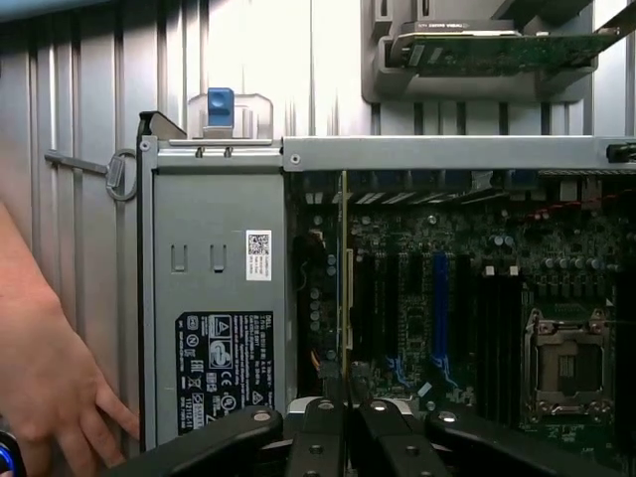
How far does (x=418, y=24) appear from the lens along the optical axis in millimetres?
283

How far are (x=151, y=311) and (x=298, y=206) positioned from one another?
0.156m

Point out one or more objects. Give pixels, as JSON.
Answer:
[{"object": "ram", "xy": [345, 277]}]

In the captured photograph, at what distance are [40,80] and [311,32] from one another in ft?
0.837

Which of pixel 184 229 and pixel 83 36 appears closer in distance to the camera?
pixel 184 229

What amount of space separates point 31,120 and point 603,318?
1.806 ft

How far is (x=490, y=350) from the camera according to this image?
1.126 feet

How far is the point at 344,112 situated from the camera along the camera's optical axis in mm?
360

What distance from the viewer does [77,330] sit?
0.362 meters

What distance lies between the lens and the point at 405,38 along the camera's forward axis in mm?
289

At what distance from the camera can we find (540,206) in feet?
1.112

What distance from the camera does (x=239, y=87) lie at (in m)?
0.359

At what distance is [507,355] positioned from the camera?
343 millimetres

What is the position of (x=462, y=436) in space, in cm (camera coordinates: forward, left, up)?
(9.1, -3.4, -4.6)

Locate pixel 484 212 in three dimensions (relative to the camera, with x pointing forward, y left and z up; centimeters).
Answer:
(34.4, -14.8, 2.8)

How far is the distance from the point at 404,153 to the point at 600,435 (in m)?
0.339

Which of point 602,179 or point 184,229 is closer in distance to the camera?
point 184,229

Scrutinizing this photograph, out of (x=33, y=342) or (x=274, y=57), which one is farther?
(x=274, y=57)
